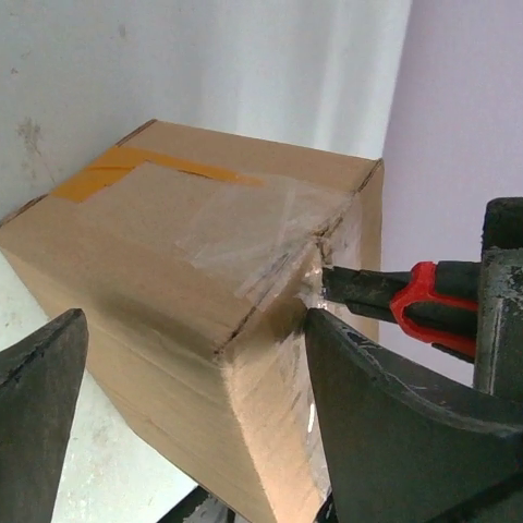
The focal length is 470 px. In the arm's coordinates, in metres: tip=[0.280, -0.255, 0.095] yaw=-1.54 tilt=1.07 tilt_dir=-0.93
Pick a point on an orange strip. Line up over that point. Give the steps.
Orange strip: at (120, 158)
Where the gripper would land: (195, 318)
Gap right in the picture ≈ 0.045 m (measured in the arm's xy plane; from this camera angle, the point appears left of the landing spot)
Gap up in the picture ≈ 0.040 m
Picture right, in the arm's axes = (cos(yaw), sin(yaw)) = (cos(-1.54), sin(-1.54)) = (0.031, -1.000)
Picture up, in the arm's axes = (-sin(yaw), cos(yaw)) = (1.000, 0.031)
Move = gap right * picture right + gap up * picture up = 0.045 * (0.031, -1.000) + 0.040 * (1.000, 0.031) = (0.041, -0.044) m
Goal = tip + move = (0.280, -0.255) + (0.041, -0.044) = (0.321, -0.299) m
Length of the move = sqrt(0.041^2 + (-0.044)^2) = 0.060 m
Lined up already (within 0.02 m)? 0.060 >= 0.02, so no
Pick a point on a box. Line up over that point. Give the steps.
Box: at (184, 236)
Where the gripper would land: (195, 318)
Gap right in the picture ≈ 0.011 m (measured in the arm's xy plane; from this camera angle, the point appears left of the landing spot)
Gap up in the picture ≈ 0.023 m
Picture right, in the arm's axes = (cos(yaw), sin(yaw)) = (cos(-1.54), sin(-1.54)) = (0.031, -1.000)
Picture up, in the arm's axes = (-sin(yaw), cos(yaw)) = (1.000, 0.031)
Move = gap right * picture right + gap up * picture up = 0.011 * (0.031, -1.000) + 0.023 * (1.000, 0.031) = (0.023, -0.010) m
Goal = tip + move = (0.280, -0.255) + (0.023, -0.010) = (0.303, -0.265) m
Length of the move = sqrt(0.023^2 + (-0.010)^2) = 0.025 m
Lined up already (within 0.02 m)? 0.025 >= 0.02, so no
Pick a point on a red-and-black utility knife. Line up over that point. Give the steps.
Red-and-black utility knife: at (425, 299)
Where the gripper would land: (195, 318)
Gap right in the picture ≈ 0.023 m
Gap up in the picture ≈ 0.013 m
Picture right, in the arm's axes = (cos(yaw), sin(yaw)) = (cos(-1.54), sin(-1.54)) = (0.031, -1.000)
Picture up, in the arm's axes = (-sin(yaw), cos(yaw)) = (1.000, 0.031)
Move = gap right * picture right + gap up * picture up = 0.023 * (0.031, -1.000) + 0.013 * (1.000, 0.031) = (0.014, -0.023) m
Goal = tip + move = (0.280, -0.255) + (0.014, -0.023) = (0.294, -0.278) m
Length of the move = sqrt(0.014^2 + (-0.023)^2) = 0.027 m
Lined up already (within 0.02 m)? 0.027 >= 0.02, so no
